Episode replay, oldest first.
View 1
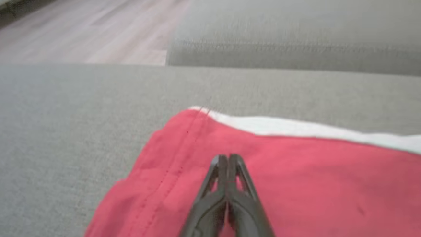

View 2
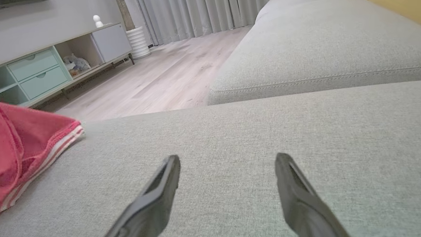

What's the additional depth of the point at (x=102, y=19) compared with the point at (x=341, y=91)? ~2739 millimetres
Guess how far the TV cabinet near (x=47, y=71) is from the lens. ~2042 millimetres
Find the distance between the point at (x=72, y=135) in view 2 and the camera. ~399 millimetres
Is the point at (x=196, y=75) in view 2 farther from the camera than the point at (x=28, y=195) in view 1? Yes
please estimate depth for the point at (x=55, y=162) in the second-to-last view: ~176 millimetres
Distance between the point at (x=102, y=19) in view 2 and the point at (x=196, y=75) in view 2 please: ~1865 millimetres
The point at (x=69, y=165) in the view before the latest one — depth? ~171 millimetres
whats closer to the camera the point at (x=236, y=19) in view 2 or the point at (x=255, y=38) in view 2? The point at (x=255, y=38) in view 2
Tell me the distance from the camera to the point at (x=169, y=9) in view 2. ~3650 millimetres
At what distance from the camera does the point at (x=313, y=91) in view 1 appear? ~213 millimetres
